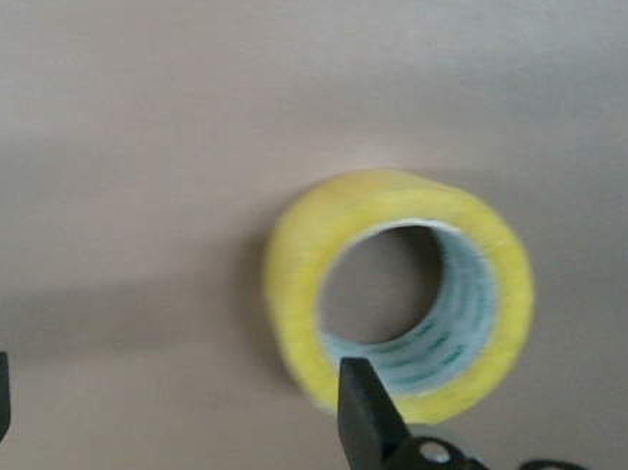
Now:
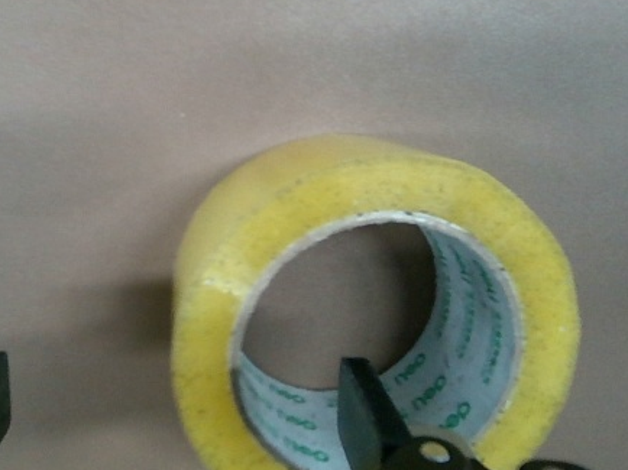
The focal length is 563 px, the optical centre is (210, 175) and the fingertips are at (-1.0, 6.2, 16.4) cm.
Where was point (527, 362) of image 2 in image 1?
[500, 316]
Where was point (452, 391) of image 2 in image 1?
[451, 339]
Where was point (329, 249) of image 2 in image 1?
[372, 243]
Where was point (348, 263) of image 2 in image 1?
[382, 254]
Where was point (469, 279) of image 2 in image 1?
[463, 265]
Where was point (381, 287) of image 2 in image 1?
[404, 268]
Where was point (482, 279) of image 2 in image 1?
[471, 264]
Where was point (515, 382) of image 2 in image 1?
[493, 329]
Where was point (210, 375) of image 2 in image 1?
[299, 339]
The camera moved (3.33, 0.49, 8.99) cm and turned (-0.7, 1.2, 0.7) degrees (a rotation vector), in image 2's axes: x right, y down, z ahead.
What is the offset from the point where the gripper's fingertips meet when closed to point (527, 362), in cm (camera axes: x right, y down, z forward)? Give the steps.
Match in image 1: (500, 316)
Lens distortion: small
Corrected for the turn = (500, 316) rotated by (0.7, -1.2, -0.7) degrees = (486, 304)
Disparity in y = 304 - 362 = -58 px
Pixels from centre = 304 - 175 = 129 px
Depth = (focal length * move down - pixels from centre * move ahead) / disparity = (563 * 0.49 - 129 * 8.99) / (-58) = (275.87 - 1159.71) / (-58) = -883.84 / (-58) = 15.2 cm
Right of the camera ≈ 8.7 cm
Down from the camera ≈ 5.1 cm
From the fingertips = (right, down, depth) - fingertips = (8.7, 5.1, 15.2) - (-1.0, 6.2, 16.4) = (9.7, -1.1, -1.2) cm
Is that point where the fingertips would close? no
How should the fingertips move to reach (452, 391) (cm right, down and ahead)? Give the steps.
Match in image 1: (451, 339)
Lens distortion: small
Corrected for the turn = (451, 339) rotated by (0.7, -1.2, -0.7) degrees = (438, 327)
Disparity in y = 327 - 391 = -64 px
Pixels from centre = 327 - 175 = 152 px
Depth = (focal length * move down - pixels from centre * move ahead) / disparity = (563 * 0.49 - 152 * 8.99) / (-64) = (275.87 - 1366.48) / (-64) = -1090.61 / (-64) = 17.0 cm
Right of the camera = (x - centre x) * depth / focal length = (452 - 210) * 17.0 / 563 = 7.3 cm
Down from the camera = (y - centre y) * depth / focal length = (391 - 175) * 17.0 / 563 = 6.5 cm
From the fingertips = (right, down, depth) - fingertips = (7.3, 6.5, 17.0) - (-1.0, 6.2, 16.4) = (8.3, 0.3, 0.6) cm
Is that point where the fingertips would close? no
